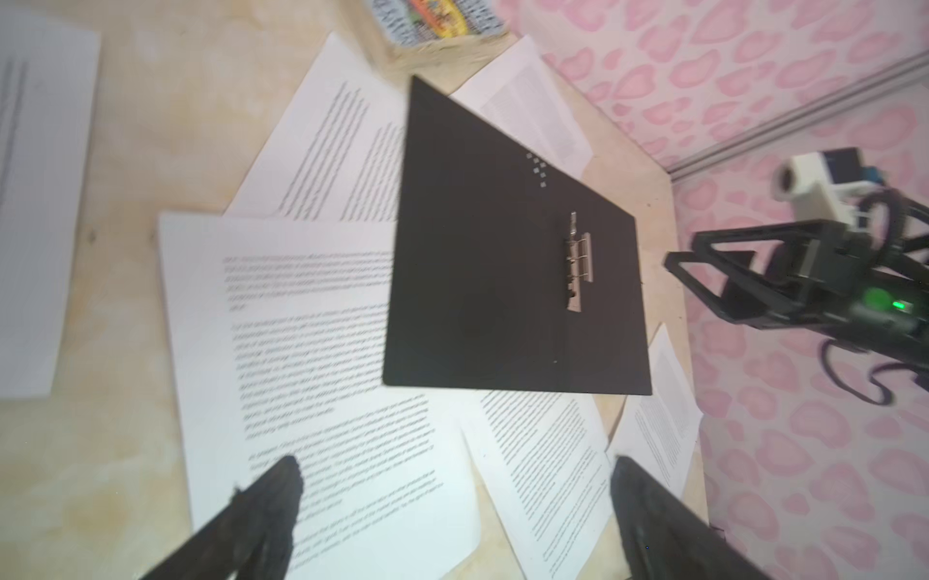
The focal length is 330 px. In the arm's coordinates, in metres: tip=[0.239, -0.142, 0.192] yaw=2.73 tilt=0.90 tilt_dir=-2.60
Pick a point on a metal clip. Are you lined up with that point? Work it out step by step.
Metal clip: at (578, 248)
Going straight down, the gripper lands at: (298, 414)
Offset right in the picture: about 0.356 m
Offset up in the picture: about 0.191 m
Picture right, in the arm's axes = (cos(yaw), sin(yaw)) = (cos(2.73), sin(2.73)) = (-0.916, 0.400)
Picture up, in the arm's axes = (-sin(yaw), cos(yaw)) = (-0.400, -0.916)
Move = offset right * picture right + offset up * picture up = 0.356 * (-0.916, 0.400) + 0.191 * (-0.400, -0.916) = (-0.402, -0.033) m
Goal = tip + move = (0.239, -0.142) + (-0.402, -0.033) = (-0.163, -0.175) m
Length of the move = sqrt((-0.402)^2 + (-0.033)^2) = 0.403 m
Lined up (within 0.02 m)? 0.403 >= 0.02, so no
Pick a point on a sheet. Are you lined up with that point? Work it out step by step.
Sheet: at (276, 291)
Going straight down, the gripper lands at: (298, 414)
Offset right in the picture: about -0.024 m
Offset up in the picture: about 0.083 m
Picture right, in the arm's axes = (cos(yaw), sin(yaw)) = (cos(2.73), sin(2.73)) = (-0.916, 0.400)
Picture up, in the arm's axes = (-sin(yaw), cos(yaw)) = (-0.400, -0.916)
Move = offset right * picture right + offset up * picture up = -0.024 * (-0.916, 0.400) + 0.083 * (-0.400, -0.916) = (-0.011, -0.086) m
Goal = tip + move = (0.239, -0.142) + (-0.011, -0.086) = (0.228, -0.228) m
Length of the move = sqrt((-0.011)^2 + (-0.086)^2) = 0.087 m
Lined up (within 0.02 m)? 0.087 >= 0.02, so no
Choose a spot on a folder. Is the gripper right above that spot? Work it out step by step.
Folder: at (517, 311)
Going straight down, the gripper lands at: (298, 414)
Offset right in the picture: about 0.233 m
Offset up in the picture: about 0.094 m
Picture right, in the arm's axes = (cos(yaw), sin(yaw)) = (cos(2.73), sin(2.73)) = (-0.916, 0.400)
Picture up, in the arm's axes = (-sin(yaw), cos(yaw)) = (-0.400, -0.916)
Move = offset right * picture right + offset up * picture up = 0.233 * (-0.916, 0.400) + 0.094 * (-0.400, -0.916) = (-0.251, 0.007) m
Goal = tip + move = (0.239, -0.142) + (-0.251, 0.007) = (-0.012, -0.135) m
Length of the move = sqrt((-0.251)^2 + 0.007^2) = 0.251 m
Lined up (within 0.02 m)? 0.251 >= 0.02, so no
